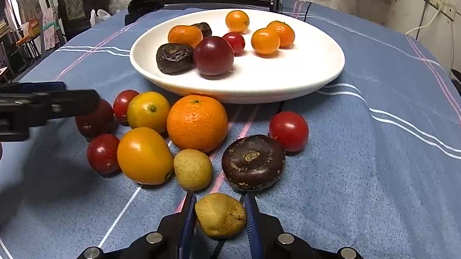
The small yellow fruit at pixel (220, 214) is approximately 2.5 centimetres in width.
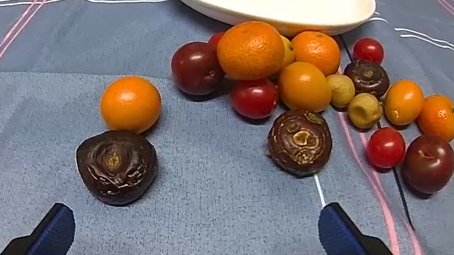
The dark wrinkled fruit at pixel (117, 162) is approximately 4.5 centimetres in width.
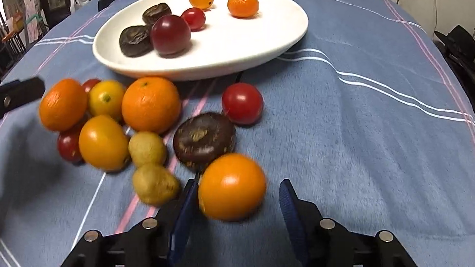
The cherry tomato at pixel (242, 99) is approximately 2.9 centimetres in width.
